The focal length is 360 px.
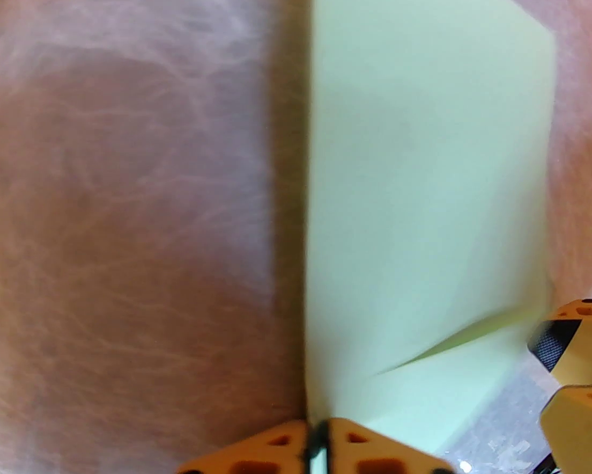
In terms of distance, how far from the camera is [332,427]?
79 mm

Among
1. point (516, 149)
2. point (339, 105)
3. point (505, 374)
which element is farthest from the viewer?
point (505, 374)

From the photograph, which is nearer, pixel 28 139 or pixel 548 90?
pixel 28 139

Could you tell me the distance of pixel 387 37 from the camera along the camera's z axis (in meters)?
0.068

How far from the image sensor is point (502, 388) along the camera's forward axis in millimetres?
135

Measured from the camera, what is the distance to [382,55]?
68 mm

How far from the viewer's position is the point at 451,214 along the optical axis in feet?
0.289

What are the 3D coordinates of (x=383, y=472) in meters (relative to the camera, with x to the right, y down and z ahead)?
(0.020, 0.054, 0.067)

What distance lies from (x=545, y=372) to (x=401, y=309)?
147 mm

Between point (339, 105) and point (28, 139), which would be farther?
point (339, 105)

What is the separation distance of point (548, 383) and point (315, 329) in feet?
0.625

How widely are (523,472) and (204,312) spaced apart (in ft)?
1.198

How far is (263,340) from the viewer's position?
7.7 cm

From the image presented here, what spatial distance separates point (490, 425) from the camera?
0.145m

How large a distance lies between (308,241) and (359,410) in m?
0.057

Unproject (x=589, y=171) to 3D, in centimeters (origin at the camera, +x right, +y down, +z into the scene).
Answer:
(13.7, -3.2, 12.2)

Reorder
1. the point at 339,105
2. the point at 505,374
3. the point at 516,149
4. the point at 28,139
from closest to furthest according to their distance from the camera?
1. the point at 28,139
2. the point at 339,105
3. the point at 516,149
4. the point at 505,374

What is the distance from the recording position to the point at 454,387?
0.113 m

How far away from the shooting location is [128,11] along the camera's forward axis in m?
0.048

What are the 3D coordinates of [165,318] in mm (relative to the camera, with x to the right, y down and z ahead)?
(-26, 16, 67)

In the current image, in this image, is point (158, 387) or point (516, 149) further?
point (516, 149)

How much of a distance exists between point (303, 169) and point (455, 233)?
0.157ft

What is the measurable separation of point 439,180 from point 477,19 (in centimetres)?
5.0
